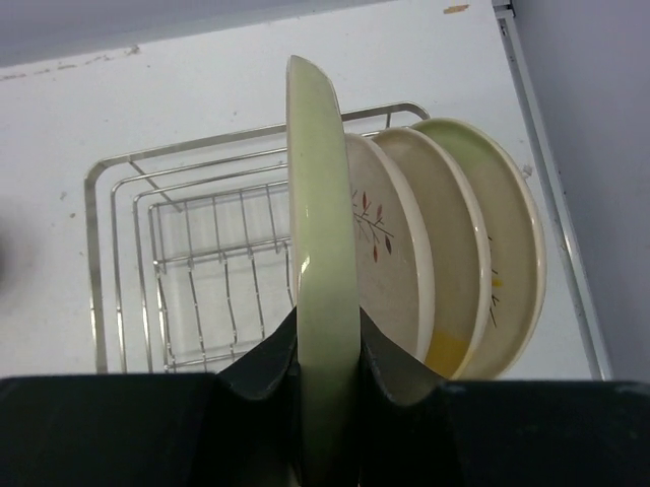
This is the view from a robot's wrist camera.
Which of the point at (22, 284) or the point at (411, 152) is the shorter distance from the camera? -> point at (411, 152)
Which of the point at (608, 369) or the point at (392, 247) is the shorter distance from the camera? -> point at (392, 247)
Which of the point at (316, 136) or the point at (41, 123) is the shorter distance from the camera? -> point at (316, 136)
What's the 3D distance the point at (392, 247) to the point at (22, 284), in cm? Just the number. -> 43
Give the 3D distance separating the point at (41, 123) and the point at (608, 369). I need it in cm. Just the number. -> 70
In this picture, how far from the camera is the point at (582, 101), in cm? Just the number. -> 42
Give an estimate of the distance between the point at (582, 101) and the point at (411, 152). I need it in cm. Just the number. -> 27
